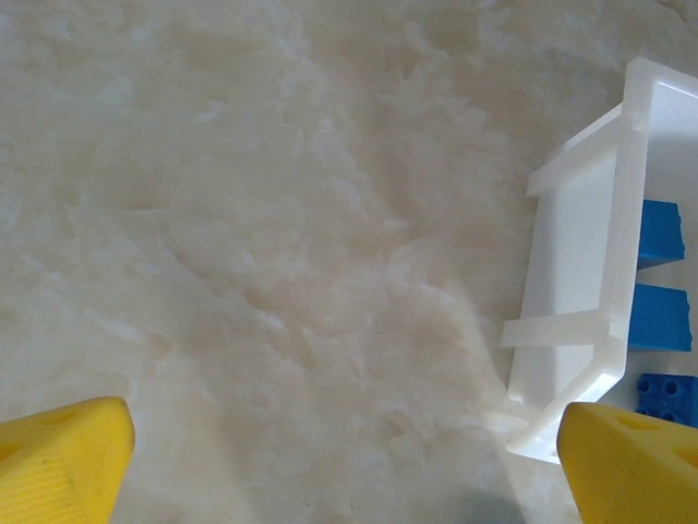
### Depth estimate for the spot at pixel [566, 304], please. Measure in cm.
Approximately 19.7cm.

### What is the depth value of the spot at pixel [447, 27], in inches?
It's roughly 10.7in from the lens.

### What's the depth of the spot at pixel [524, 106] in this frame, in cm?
The camera is 26.9cm from the spot at pixel [524, 106].

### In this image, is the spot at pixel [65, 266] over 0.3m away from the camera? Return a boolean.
False

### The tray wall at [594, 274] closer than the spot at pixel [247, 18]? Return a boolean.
True

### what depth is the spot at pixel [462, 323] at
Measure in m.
Depth: 0.233m.

